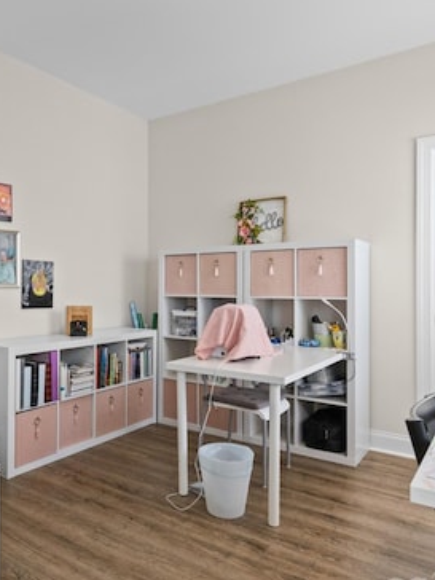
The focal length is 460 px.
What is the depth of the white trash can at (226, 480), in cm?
228.3
